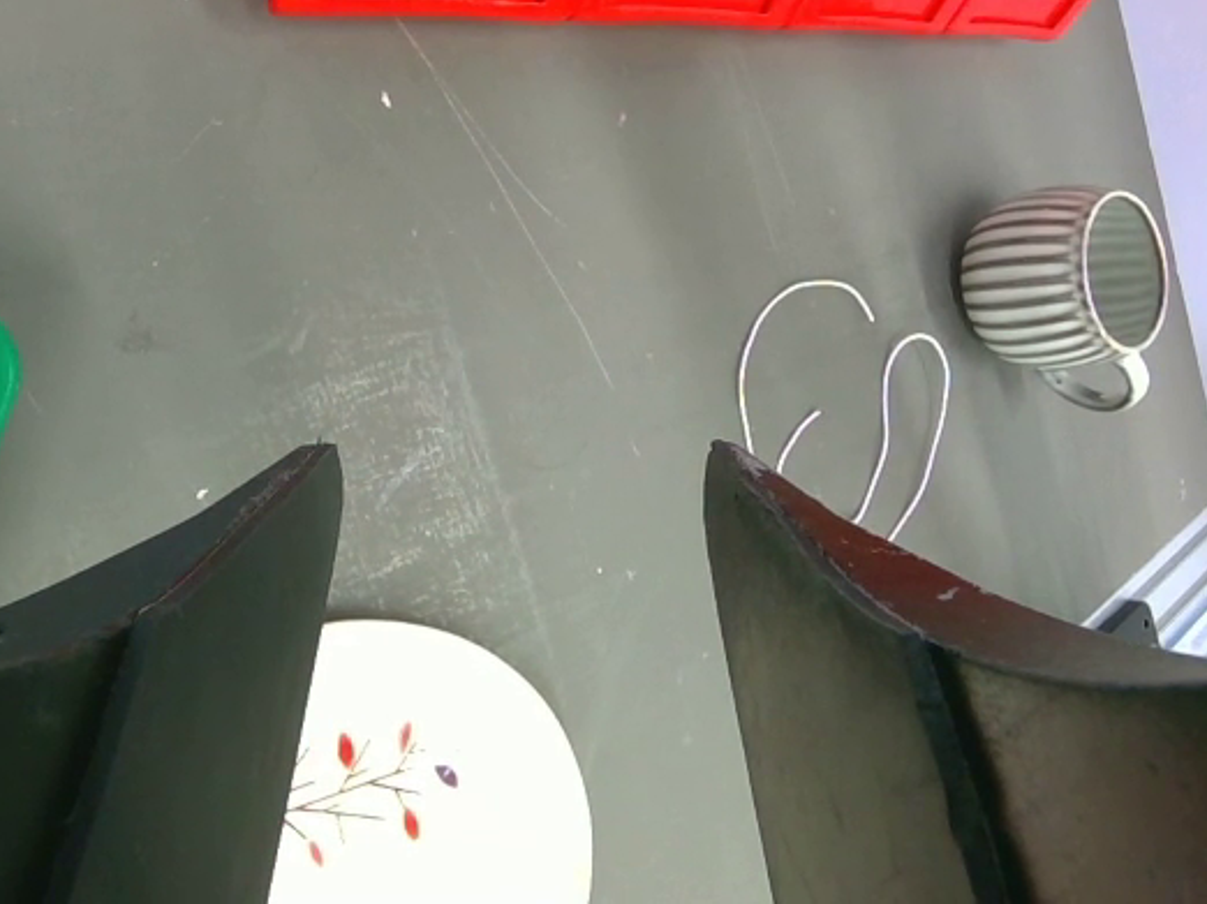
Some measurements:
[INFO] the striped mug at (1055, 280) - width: 11.3 centimetres
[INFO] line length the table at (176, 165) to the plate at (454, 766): 23.8 centimetres
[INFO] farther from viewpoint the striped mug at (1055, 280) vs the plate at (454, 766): the striped mug
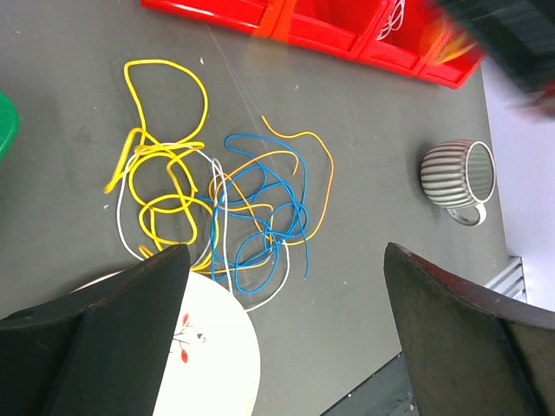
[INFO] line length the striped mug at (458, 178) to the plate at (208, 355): 38.2 centimetres
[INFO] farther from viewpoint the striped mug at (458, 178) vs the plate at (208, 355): the striped mug
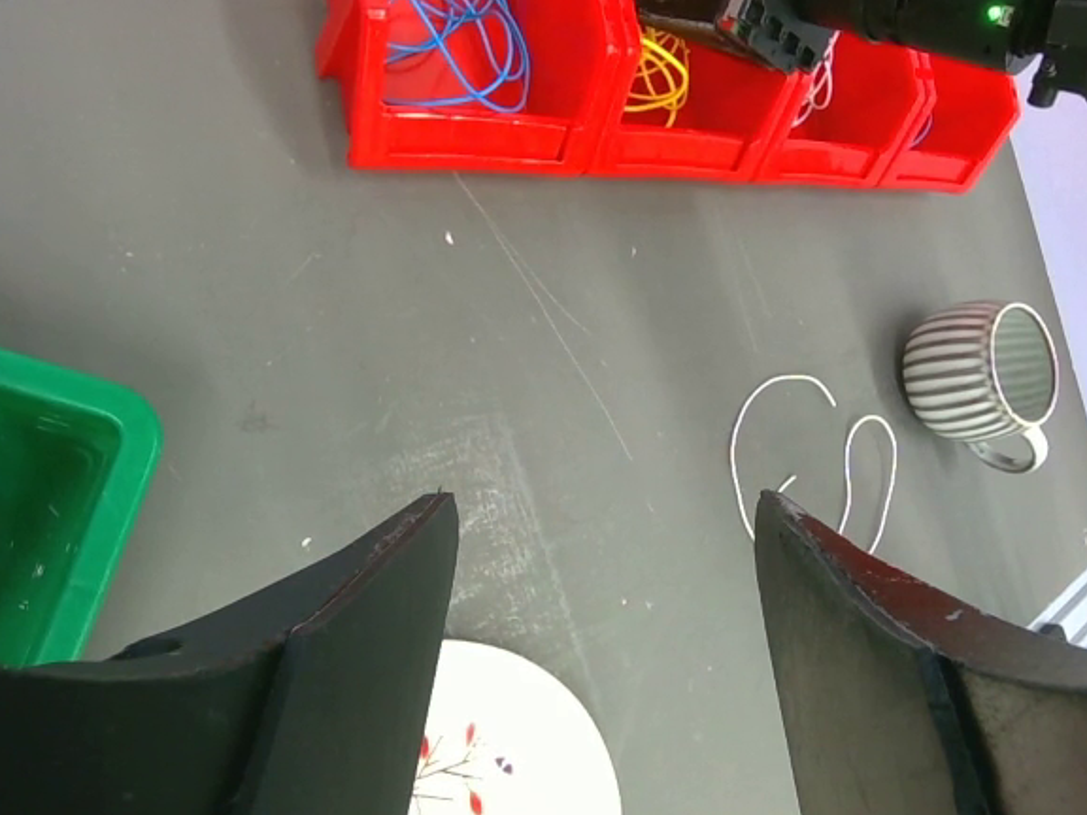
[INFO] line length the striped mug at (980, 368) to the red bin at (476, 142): 35.8 centimetres
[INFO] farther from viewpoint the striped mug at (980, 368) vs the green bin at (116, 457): the striped mug
